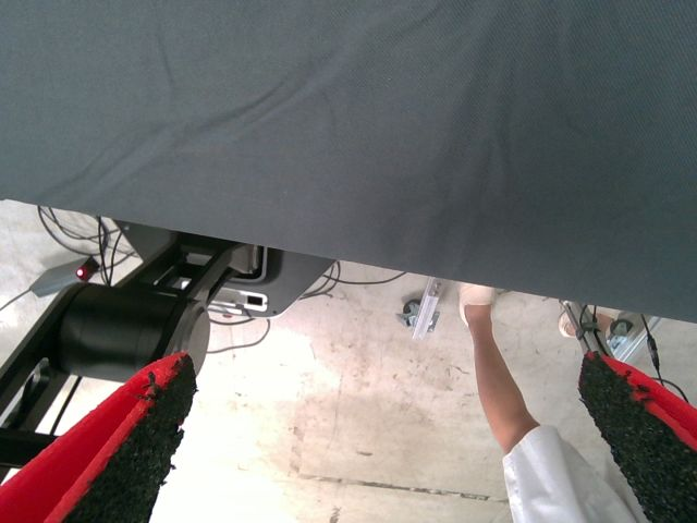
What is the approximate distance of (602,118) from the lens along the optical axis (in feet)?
0.656

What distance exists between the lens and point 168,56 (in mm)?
193

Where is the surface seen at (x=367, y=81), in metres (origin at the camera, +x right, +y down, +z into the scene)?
(0.006, -0.088, 0.196)

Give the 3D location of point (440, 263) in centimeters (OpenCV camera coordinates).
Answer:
(5.3, -0.4, 25.7)

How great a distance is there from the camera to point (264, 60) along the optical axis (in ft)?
0.631

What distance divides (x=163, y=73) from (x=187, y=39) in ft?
0.068

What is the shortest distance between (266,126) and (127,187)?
0.090m

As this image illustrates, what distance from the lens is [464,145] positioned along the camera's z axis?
0.212m

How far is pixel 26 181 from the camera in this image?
235 millimetres

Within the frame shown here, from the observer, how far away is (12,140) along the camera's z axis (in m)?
0.221

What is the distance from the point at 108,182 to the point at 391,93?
0.535 ft

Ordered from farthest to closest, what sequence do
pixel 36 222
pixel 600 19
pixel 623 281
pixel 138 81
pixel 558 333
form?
pixel 558 333 > pixel 36 222 > pixel 623 281 > pixel 138 81 > pixel 600 19

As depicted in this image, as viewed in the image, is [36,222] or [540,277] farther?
[36,222]

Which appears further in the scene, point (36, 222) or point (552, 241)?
point (36, 222)

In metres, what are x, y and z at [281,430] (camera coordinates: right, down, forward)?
(-0.323, 0.723, 1.875)

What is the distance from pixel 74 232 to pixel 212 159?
1.300 metres

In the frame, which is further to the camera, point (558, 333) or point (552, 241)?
point (558, 333)

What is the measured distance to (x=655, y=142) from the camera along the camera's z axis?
0.205 m

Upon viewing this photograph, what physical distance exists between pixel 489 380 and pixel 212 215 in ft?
3.103

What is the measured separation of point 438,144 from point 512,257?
8.6cm

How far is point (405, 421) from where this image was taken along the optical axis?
70.85 inches

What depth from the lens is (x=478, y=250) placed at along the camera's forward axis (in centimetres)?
24.9

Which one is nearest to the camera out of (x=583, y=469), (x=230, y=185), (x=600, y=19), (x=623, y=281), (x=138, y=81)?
(x=600, y=19)
